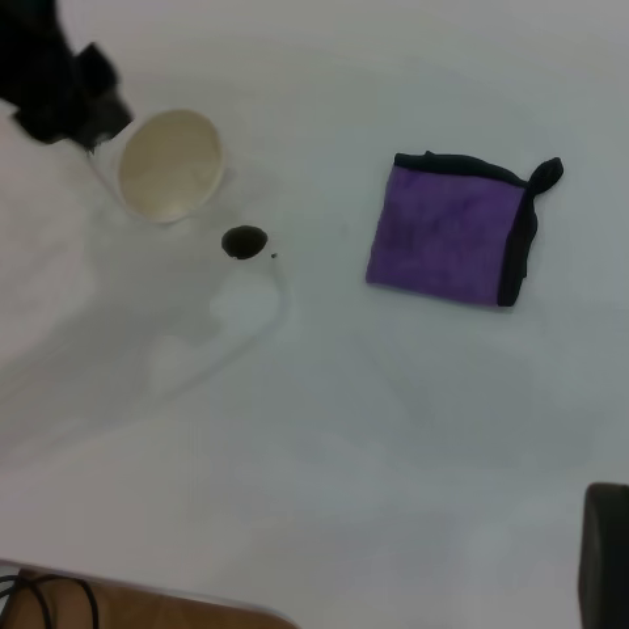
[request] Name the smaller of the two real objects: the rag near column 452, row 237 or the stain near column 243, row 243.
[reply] the stain
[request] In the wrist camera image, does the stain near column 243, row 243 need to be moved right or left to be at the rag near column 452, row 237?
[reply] right
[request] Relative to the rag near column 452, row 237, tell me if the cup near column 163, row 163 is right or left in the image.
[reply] left
